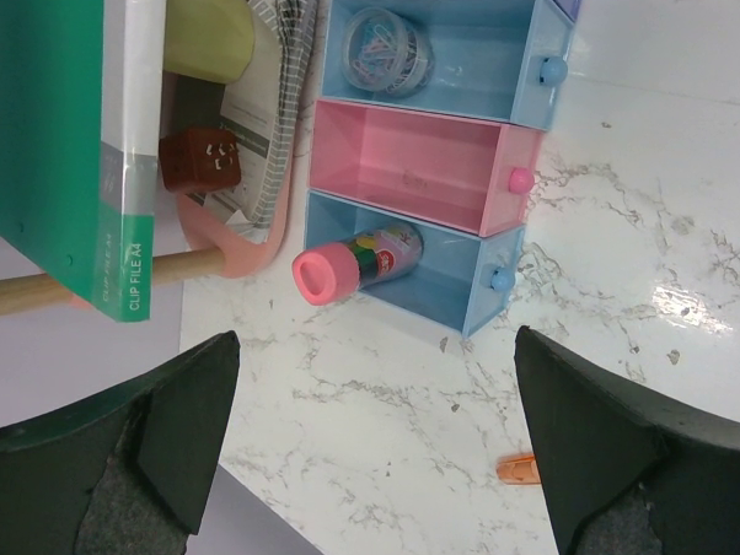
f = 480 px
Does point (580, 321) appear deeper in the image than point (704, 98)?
Yes.
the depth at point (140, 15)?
28.9 centimetres.
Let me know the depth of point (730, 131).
29.3 centimetres.
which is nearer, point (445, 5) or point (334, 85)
Point (445, 5).
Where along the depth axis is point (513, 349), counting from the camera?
40.5 centimetres.
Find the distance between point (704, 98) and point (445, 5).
17.9 centimetres.
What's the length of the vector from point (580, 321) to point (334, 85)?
26.9 centimetres.
